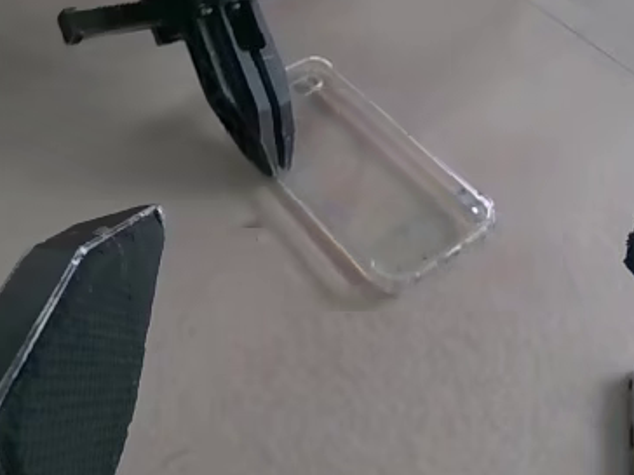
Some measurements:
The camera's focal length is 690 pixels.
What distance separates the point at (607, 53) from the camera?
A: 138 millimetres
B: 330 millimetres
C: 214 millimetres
B
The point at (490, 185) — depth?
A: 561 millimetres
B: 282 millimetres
B
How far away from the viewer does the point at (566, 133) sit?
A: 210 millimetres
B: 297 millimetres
B
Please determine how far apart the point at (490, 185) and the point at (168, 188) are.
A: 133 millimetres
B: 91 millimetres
A
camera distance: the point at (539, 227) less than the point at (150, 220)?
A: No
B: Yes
A
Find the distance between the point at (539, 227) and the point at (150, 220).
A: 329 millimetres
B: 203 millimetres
B
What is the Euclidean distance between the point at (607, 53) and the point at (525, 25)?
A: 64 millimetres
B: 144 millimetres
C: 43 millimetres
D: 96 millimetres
C
